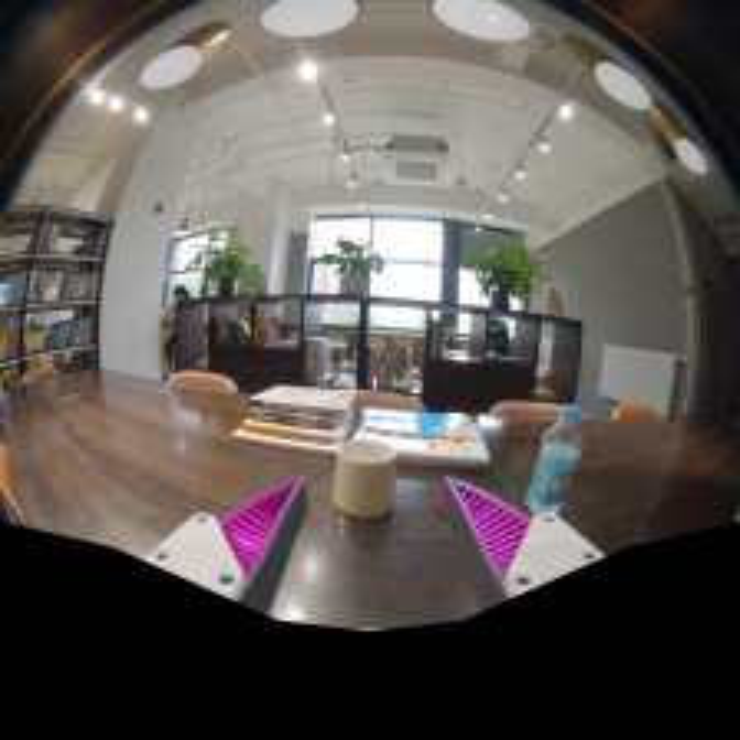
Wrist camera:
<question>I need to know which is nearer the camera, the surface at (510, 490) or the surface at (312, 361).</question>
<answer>The surface at (510, 490) is the nearer one.</answer>
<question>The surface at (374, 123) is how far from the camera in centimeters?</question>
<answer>Estimated at 315 cm.</answer>
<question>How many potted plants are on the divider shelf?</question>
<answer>There are three potted plants on the divider shelf.</answer>
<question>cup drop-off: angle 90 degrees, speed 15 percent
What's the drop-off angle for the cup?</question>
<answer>90 degrees</answer>
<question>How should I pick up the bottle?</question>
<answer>Grip it gently around the middle, keeping it upright.</answer>
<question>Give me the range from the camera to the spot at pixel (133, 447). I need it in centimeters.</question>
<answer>Maybe 43 cm.</answer>
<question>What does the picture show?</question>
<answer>A gripper with purple-ridged fingers faces a dark wooden table holding a cup, a bottle and stacks of books, with shelves, plants and windows behind.</answer>
